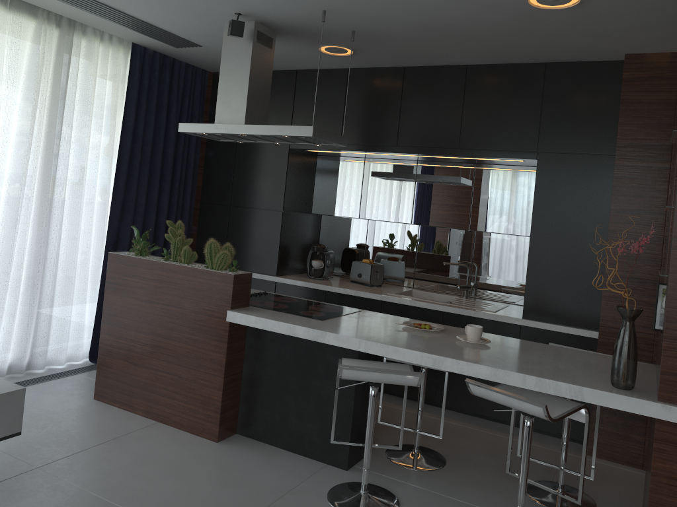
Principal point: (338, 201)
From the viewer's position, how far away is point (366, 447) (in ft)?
9.25

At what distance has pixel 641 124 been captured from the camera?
364 centimetres

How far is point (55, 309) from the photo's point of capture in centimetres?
437

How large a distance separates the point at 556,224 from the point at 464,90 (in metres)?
1.17

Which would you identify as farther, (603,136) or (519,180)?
(519,180)

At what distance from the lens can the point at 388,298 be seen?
4482 millimetres

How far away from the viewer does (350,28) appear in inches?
147

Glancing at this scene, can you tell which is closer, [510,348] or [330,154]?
[510,348]

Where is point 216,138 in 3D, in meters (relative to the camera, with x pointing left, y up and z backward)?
(0.86, 0.45, -4.12)

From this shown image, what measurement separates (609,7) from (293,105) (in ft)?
8.90

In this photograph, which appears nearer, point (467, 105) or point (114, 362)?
point (114, 362)

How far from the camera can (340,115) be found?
4800 mm

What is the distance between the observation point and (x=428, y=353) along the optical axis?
2.74 metres

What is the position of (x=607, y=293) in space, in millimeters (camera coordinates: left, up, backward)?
(-1691, -580, -3674)

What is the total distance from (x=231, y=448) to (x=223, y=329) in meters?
0.66

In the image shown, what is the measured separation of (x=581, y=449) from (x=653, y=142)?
201 centimetres

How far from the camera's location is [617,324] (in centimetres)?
364

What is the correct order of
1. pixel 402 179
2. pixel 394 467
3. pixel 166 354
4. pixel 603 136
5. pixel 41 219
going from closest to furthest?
pixel 394 467 → pixel 166 354 → pixel 603 136 → pixel 41 219 → pixel 402 179

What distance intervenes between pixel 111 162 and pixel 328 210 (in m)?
1.89

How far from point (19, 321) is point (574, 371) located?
143 inches

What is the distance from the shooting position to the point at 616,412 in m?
3.61

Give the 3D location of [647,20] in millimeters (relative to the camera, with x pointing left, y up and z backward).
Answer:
(-1638, 962, -3094)

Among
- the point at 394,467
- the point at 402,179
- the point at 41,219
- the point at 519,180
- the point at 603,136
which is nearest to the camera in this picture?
the point at 394,467
